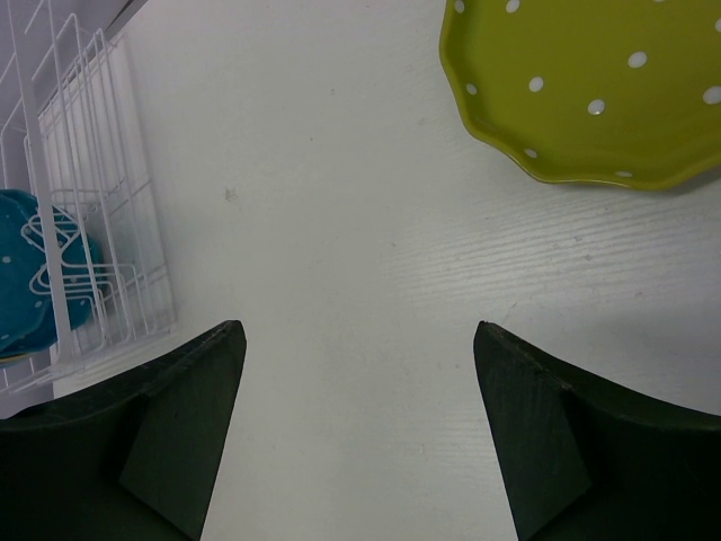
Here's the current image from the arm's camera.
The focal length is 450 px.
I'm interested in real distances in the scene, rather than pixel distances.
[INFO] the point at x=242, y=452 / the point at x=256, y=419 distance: 1.5 inches
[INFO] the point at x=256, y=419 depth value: 15.4 inches
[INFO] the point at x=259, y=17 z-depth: 15.1 inches
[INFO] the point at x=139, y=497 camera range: 3.1 inches
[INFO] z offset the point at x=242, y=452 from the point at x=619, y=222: 7.1 inches
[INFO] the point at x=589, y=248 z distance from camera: 9.1 inches
